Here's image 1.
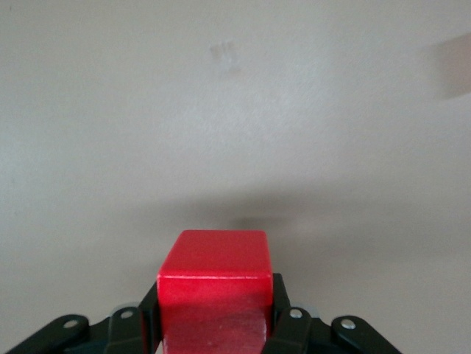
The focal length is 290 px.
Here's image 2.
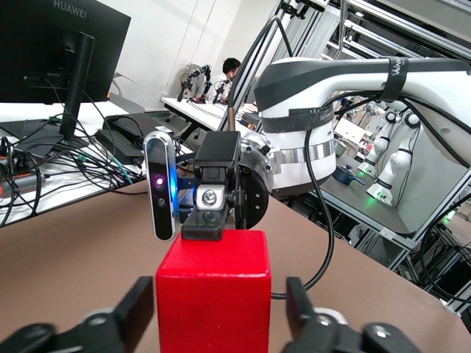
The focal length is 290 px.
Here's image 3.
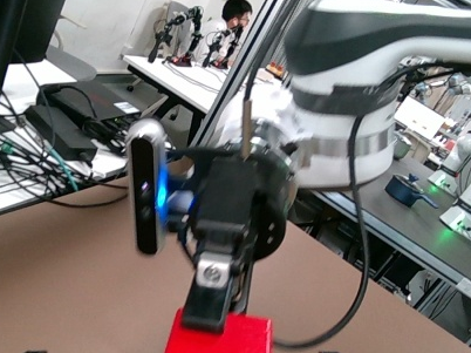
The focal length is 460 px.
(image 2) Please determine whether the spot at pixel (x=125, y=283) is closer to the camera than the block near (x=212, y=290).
no

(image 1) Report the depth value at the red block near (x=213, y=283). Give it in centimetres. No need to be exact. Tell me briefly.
Close to 12cm.

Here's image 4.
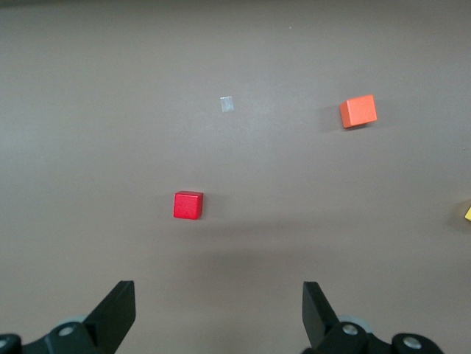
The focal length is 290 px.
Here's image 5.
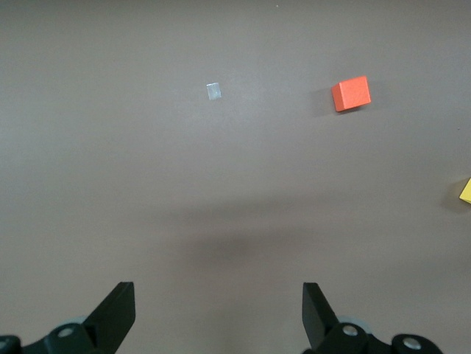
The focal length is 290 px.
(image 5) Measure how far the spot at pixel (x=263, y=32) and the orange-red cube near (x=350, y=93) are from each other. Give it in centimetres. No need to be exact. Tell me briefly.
Looks like 20cm.

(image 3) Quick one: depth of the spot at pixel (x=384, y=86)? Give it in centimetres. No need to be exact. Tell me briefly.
Depth: 43cm.

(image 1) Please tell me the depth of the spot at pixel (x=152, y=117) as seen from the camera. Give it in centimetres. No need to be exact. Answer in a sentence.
I'd estimate 26cm.

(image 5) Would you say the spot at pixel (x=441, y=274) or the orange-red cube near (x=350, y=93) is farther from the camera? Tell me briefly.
Probably the spot at pixel (x=441, y=274).

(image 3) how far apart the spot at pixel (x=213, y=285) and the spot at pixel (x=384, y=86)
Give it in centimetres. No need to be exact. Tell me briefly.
25cm or so.

